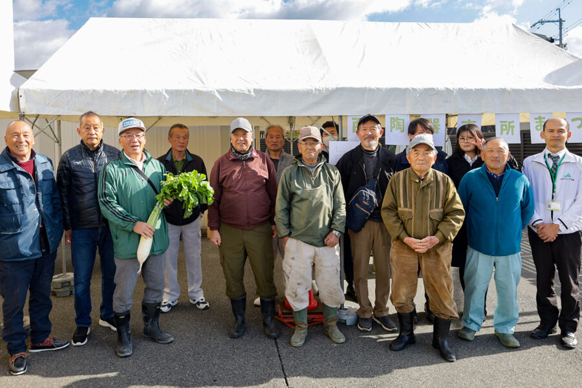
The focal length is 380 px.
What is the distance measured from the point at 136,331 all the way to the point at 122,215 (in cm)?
130

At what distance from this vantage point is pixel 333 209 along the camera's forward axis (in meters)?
3.49

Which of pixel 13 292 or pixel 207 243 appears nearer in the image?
pixel 13 292

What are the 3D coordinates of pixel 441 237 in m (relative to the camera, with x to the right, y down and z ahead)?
(1.23, 0.35, 3.13)

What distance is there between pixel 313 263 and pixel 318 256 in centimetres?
22

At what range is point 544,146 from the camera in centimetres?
1137

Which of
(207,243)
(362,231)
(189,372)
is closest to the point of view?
(189,372)

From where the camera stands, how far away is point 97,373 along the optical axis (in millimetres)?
3014

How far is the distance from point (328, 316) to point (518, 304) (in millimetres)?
2358

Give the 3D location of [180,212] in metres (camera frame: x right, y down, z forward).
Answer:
(-1.22, 0.20, 4.20)

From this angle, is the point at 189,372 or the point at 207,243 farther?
the point at 207,243

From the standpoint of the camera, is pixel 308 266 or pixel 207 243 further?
pixel 207 243

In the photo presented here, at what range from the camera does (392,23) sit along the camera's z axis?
5449mm

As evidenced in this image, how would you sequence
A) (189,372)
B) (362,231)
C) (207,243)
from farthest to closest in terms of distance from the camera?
(207,243)
(362,231)
(189,372)

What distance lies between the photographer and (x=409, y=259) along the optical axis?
326 cm

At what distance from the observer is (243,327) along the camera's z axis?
3676 mm

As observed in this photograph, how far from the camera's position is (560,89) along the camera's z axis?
13.5 feet

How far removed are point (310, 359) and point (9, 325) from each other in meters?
2.45

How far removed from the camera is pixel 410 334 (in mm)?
3410

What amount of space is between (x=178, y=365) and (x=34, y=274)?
4.79ft

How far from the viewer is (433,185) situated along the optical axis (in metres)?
3.19

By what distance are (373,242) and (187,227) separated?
2069 millimetres

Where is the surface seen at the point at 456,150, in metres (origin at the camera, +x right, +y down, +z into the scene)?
(1.70, -0.44, 3.93)
